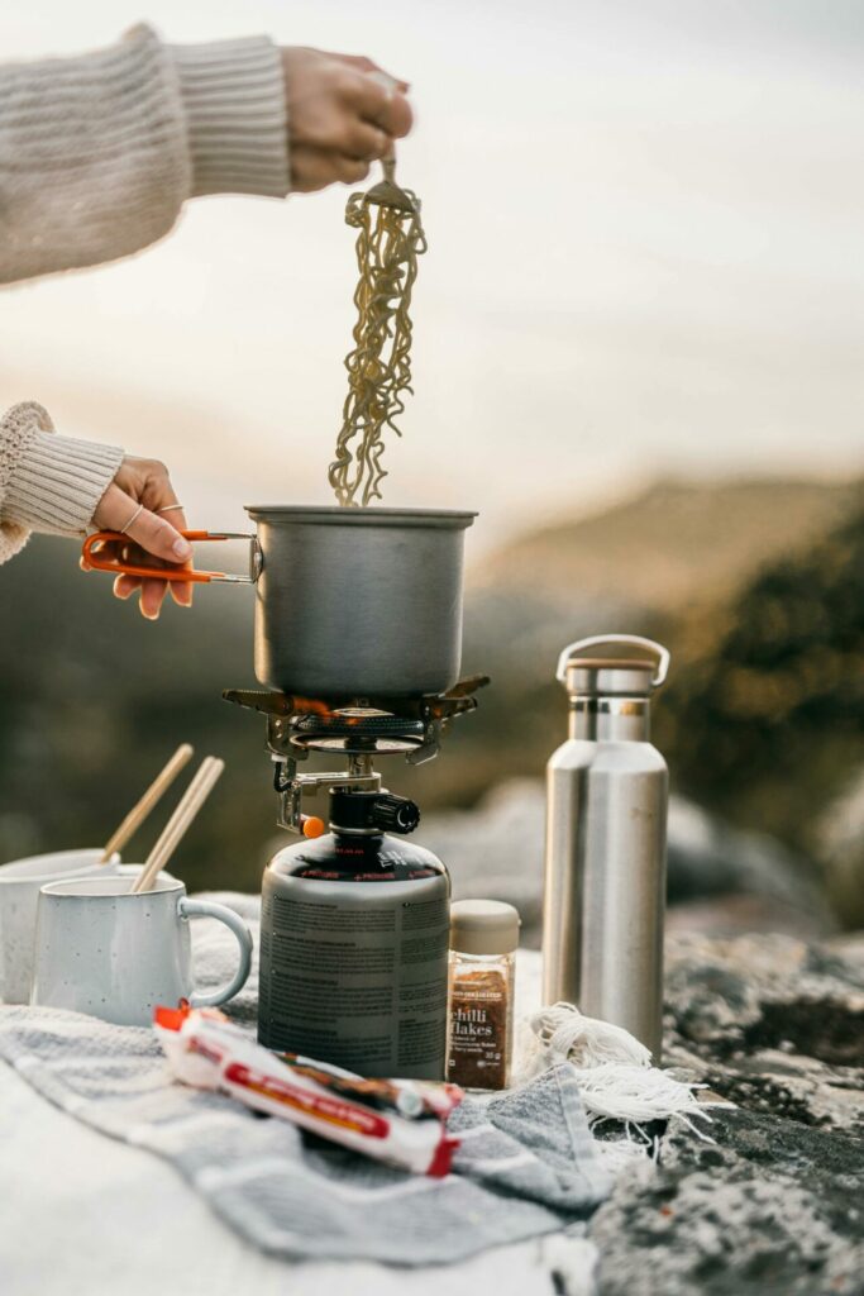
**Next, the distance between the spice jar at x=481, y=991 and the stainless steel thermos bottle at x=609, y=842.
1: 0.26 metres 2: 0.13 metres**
2: 0.13 metres

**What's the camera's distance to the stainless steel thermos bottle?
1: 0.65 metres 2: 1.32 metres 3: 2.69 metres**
2: 1.32 metres

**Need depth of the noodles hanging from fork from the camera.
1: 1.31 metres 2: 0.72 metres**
1: 1.31 metres

